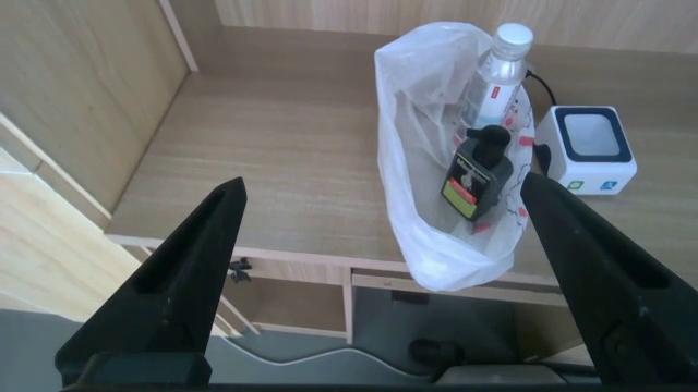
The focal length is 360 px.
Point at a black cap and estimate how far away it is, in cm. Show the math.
Pixel: (493, 136)
Edges: (487, 126), (494, 165)
Size in pixels = √((494 - 487)² + (165 - 126)²) = 40 px
Physical size ≈ 4.3 cm
Depth = focal length × physical size / size in pixels = 360 × 4.3 / 40 = 38.7 cm
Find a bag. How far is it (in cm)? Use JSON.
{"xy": [456, 249], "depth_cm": 35.3}
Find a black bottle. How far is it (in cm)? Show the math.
Pixel: (481, 170)
Edges: (453, 156), (504, 183)
Size in pixels = √((504 - 453)² + (183 - 156)²) = 58 px
Physical size ≈ 6.4 cm
Depth = focal length × physical size / size in pixels = 360 × 6.4 / 58 = 39.7 cm
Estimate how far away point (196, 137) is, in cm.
54.2
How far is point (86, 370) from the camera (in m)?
0.063
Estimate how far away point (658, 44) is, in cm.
65.6
